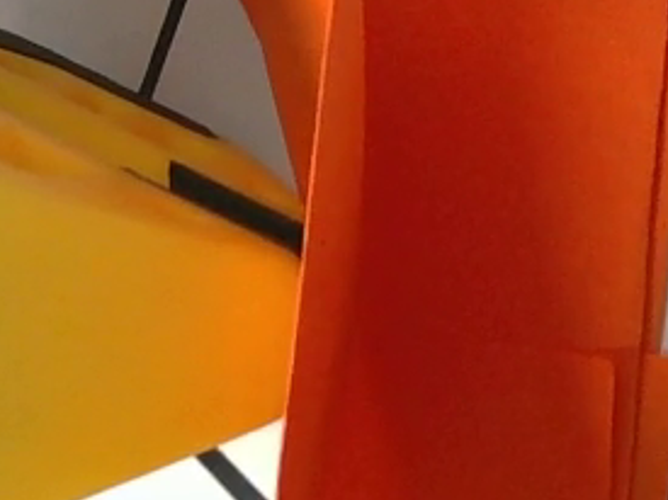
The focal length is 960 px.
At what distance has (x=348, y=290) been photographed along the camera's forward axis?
10.1 cm

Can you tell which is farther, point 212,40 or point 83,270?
point 212,40

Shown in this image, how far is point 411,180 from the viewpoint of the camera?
0.105m

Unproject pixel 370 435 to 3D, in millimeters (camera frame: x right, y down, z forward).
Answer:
(4, 20, 103)

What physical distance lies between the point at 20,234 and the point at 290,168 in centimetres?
5.9

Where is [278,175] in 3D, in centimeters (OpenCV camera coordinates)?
(-0.8, -1.0, 13.0)

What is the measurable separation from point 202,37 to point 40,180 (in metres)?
0.072

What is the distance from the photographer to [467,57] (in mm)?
104

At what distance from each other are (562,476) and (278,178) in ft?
0.181

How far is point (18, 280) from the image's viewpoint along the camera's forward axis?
0.245 feet

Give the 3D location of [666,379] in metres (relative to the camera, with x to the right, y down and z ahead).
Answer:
(0.031, 0.012, 0.089)

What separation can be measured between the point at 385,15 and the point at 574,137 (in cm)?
2.5

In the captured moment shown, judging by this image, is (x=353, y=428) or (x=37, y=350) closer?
(x=37, y=350)

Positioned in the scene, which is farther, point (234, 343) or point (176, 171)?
point (176, 171)

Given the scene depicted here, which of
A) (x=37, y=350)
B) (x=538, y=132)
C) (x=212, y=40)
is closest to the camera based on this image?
(x=37, y=350)

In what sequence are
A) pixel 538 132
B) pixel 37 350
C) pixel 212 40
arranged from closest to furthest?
pixel 37 350, pixel 538 132, pixel 212 40

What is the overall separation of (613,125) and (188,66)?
72 mm

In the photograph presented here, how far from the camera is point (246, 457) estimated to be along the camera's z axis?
12.8 cm

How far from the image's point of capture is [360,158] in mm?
95

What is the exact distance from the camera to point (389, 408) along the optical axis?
0.339ft

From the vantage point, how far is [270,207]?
0.104m

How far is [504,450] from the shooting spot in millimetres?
97

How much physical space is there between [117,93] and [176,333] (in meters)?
0.056
